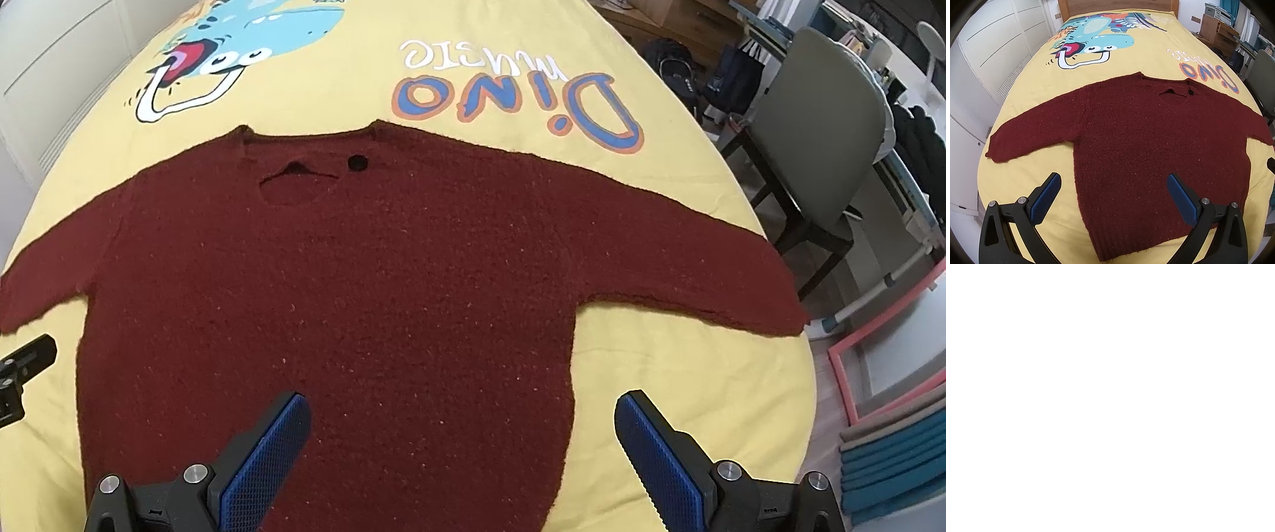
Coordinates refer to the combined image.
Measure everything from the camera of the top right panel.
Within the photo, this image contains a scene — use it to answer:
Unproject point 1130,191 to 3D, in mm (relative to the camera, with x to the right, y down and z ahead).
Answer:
(28, 96, 205)

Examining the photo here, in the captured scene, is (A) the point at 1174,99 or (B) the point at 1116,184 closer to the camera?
(B) the point at 1116,184

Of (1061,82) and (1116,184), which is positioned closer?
(1116,184)

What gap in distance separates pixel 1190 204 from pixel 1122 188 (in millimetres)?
156

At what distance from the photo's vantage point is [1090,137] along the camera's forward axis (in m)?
0.252

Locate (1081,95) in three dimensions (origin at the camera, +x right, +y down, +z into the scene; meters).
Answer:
(-0.083, -0.107, 0.301)

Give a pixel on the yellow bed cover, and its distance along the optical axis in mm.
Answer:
[1143, 57], 443 mm

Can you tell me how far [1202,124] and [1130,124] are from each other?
18.5 cm

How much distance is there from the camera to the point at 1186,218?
0.065 metres

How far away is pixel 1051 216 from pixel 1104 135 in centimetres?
20.8

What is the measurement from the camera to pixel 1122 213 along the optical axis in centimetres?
19.0

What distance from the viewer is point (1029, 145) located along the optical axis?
0.259 m

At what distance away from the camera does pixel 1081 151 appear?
0.795ft

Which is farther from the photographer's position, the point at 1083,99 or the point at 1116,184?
the point at 1083,99

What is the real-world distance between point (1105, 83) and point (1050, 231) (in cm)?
37.5

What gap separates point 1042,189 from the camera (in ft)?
0.261

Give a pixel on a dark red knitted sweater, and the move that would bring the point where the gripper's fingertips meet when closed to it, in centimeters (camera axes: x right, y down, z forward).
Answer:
(1143, 141), offset (5.6, -2.5, 11.1)

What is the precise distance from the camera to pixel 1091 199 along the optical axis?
20.7 centimetres

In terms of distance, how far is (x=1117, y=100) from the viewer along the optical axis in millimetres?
289
